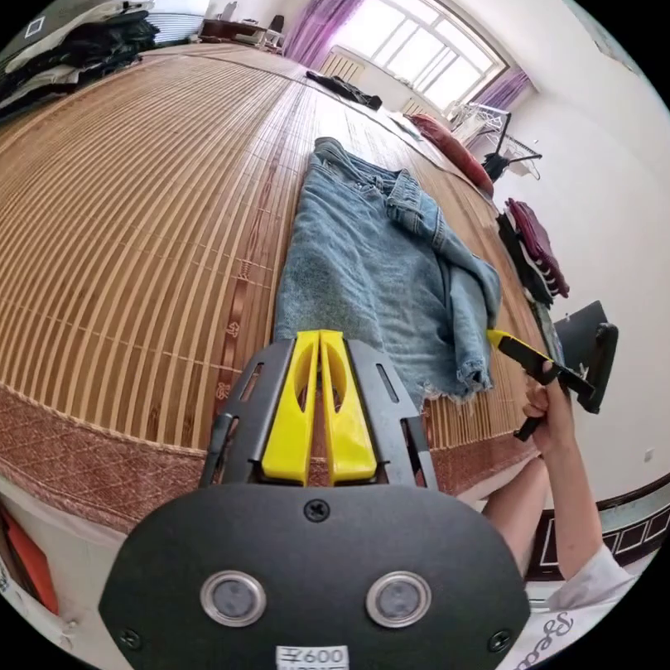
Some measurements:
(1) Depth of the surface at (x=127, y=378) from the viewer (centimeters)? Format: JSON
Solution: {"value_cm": 13.6}
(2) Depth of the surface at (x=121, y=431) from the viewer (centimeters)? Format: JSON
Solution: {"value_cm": 12.0}
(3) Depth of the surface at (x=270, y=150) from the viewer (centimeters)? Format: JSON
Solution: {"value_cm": 33.5}
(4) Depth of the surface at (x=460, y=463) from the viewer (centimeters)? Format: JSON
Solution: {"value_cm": 29.7}
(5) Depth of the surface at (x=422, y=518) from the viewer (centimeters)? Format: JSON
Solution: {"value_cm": 4.5}
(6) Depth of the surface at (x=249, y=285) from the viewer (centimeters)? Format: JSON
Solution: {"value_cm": 22.5}
